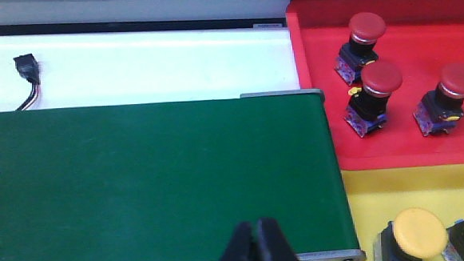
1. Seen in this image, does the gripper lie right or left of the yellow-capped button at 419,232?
Left.
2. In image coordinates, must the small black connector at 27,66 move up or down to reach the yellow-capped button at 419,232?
Down.
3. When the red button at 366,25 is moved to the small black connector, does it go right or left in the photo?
Left.
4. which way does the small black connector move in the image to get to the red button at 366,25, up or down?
Up.
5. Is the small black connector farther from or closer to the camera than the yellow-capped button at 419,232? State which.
Farther.
